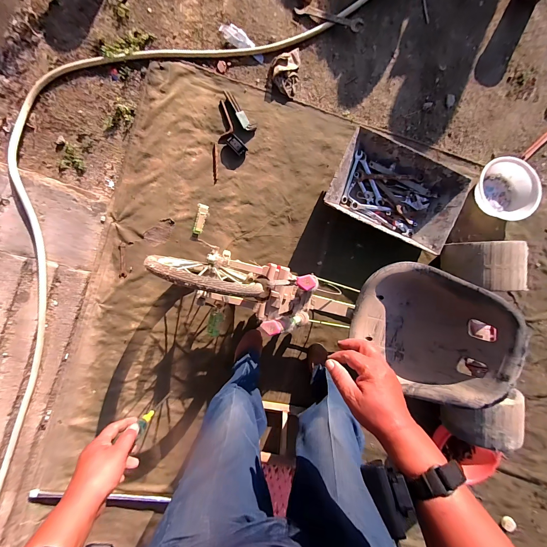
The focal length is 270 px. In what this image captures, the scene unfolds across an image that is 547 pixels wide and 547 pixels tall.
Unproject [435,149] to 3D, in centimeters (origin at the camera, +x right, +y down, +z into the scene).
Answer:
(64.7, -49.7, 108.4)

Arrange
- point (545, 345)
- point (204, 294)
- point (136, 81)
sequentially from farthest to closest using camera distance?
point (545, 345) > point (136, 81) > point (204, 294)

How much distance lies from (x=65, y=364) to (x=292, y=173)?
45.38 inches

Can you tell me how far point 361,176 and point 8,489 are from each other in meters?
1.823

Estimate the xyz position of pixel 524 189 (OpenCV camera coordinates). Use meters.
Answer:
(0.968, -0.325, 1.046)

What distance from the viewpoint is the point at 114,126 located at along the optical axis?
1.017 meters

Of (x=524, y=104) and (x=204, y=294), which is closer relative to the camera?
(x=204, y=294)

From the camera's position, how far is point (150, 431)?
1.103 m

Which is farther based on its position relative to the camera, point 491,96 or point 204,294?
point 491,96

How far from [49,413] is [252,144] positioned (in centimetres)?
131.6

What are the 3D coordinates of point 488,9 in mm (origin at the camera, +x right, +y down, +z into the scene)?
(812, -998, 1024)

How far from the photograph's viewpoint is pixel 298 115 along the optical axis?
1032 mm

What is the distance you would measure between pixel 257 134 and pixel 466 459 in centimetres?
156.1

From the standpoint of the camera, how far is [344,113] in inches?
41.73

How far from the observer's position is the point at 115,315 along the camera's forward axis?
3.495 feet

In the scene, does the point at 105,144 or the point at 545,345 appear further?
the point at 545,345

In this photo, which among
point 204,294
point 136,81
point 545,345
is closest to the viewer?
point 204,294

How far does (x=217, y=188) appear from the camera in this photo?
1050mm

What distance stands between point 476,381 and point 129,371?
1.207 meters

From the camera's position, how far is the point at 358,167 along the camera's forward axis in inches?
40.35

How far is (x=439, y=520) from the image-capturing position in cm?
28.9

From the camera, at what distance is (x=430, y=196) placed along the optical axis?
1031 millimetres

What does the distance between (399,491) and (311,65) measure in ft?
4.180
